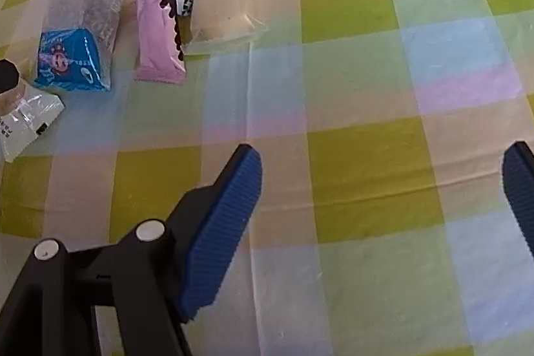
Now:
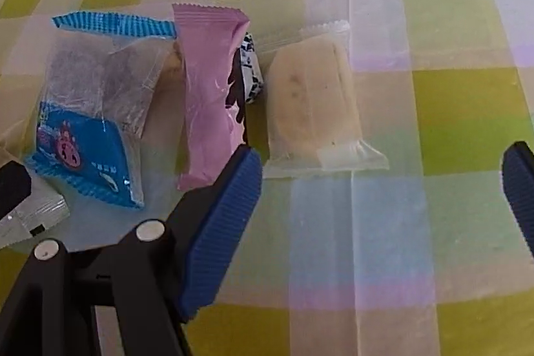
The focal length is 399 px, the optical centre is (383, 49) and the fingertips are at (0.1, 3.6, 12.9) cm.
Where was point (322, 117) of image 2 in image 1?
[224, 6]
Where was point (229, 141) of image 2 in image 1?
[164, 30]
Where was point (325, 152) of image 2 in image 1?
[224, 24]
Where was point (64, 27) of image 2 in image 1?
out of view
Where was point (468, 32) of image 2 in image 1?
out of view
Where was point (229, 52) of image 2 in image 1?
out of view
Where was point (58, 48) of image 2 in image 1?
[52, 1]
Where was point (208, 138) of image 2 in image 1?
[150, 29]
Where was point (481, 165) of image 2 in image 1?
[347, 32]
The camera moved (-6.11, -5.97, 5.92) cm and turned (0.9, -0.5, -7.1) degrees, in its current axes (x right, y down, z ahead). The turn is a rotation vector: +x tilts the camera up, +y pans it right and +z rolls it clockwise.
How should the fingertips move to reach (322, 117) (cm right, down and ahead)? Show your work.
Match in image 1: (224, 6)
Lens distortion: small
Corrected for the turn = (224, 6) rotated by (-0.9, 0.5, 7.1) degrees = (234, -7)
Disparity in y = -7 - 117 = -124 px
Pixels from centre = -7 - 49 = -56 px
Depth = (focal length × move down - pixels from centre × move ahead) / disparity = (399 × (-5.97) - (-56) × 5.92) / (-124) = (-2382.03 - (-331.52)) / (-124) = -2050.51 / (-124) = 16.5 cm
Right of the camera = (x - centre x) × depth / focal length = (322 - 383) × 16.5 / 399 = -2.5 cm
Down from the camera = (y - centre y) × depth / focal length = (117 - 49) × 16.5 / 399 = 2.8 cm
Offset = (right, down, depth) - fingertips = (-2.5, 2.8, 16.5) - (0.1, 3.6, 12.9) = (-2.6, -0.8, 3.6) cm
Would the fingertips close on that exact spot? no
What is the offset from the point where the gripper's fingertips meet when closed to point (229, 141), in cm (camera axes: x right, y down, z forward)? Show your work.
Match in image 1: (164, 30)
Lens distortion: too large to triangulate
Estimated depth ≈ 14.6 cm
Right of the camera ≈ -6.0 cm
Down from the camera ≈ 3.6 cm
Offset = (right, down, depth) - fingertips = (-6.0, 3.6, 14.6) - (0.1, 3.6, 12.9) = (-6.1, 0.0, 1.7) cm
Would the fingertips close on that exact spot? no
